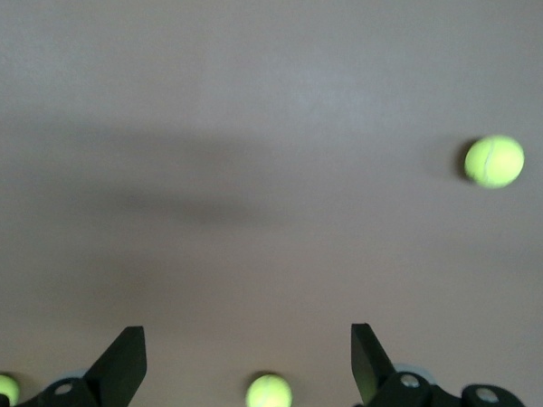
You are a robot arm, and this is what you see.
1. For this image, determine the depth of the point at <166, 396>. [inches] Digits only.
23.4
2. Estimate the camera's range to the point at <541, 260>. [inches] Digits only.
20.9
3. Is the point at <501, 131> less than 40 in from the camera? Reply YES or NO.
YES
